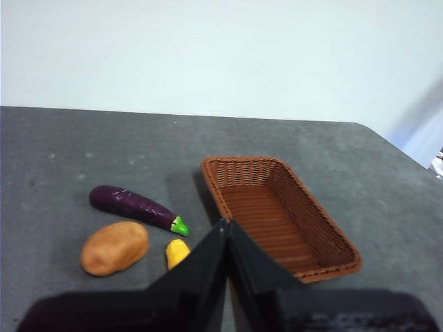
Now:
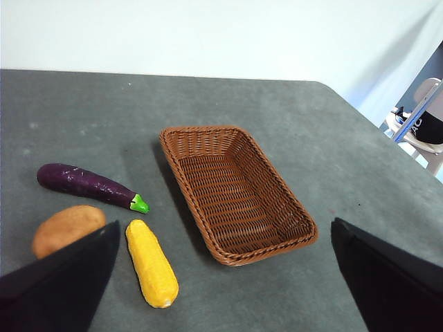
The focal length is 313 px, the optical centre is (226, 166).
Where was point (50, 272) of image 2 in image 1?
on the gripper
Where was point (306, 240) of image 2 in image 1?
[349, 268]
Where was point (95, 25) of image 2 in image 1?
[148, 72]
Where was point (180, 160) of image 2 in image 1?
[219, 188]
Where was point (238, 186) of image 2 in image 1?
[276, 215]
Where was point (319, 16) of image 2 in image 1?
[354, 60]
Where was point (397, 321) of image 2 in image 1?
on the gripper
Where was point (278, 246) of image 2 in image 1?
[319, 272]
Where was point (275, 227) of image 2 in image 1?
[315, 257]
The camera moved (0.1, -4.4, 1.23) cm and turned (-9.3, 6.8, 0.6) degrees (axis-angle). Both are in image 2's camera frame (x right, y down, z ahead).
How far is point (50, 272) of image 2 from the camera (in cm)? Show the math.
In image 1: it moves with the camera, so can't triangulate
Depth by eye ~ 8.7 cm
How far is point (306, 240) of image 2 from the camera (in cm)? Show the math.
In image 1: (349, 268)
Lens distortion: small
Without the rotation = (349, 268) rotated by (9.3, -6.8, -0.6) degrees = (305, 210)
Shift in y = 210 - 240 = -30 px
Pixels from centre = 210 - 166 = 44 px
Depth = (focal length * move down - pixels from centre * move ahead) / shift = (313 * (-4.4) - 44 * 1.23) / (-30) = (-1377.2 - 54.12) / (-30) = -1431.32 / (-30) = 47.7 cm
